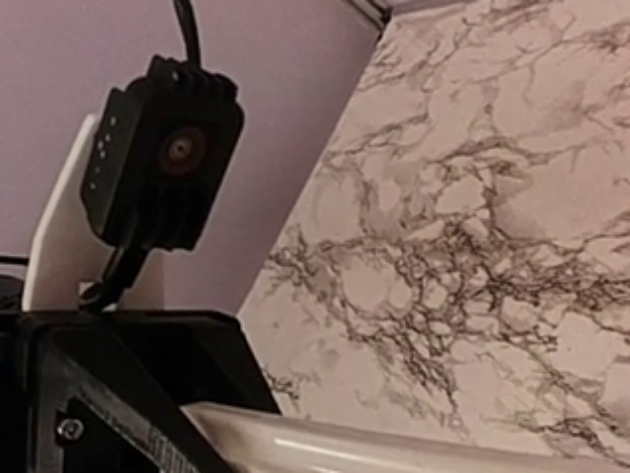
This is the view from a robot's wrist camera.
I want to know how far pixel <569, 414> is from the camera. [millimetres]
420 mm
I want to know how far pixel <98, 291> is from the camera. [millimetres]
209 mm
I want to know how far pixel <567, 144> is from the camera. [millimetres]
537 mm
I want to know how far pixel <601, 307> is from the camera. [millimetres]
443 mm
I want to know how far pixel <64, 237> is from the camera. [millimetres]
202 mm
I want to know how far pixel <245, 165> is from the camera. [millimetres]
867 mm
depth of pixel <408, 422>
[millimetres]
525 mm
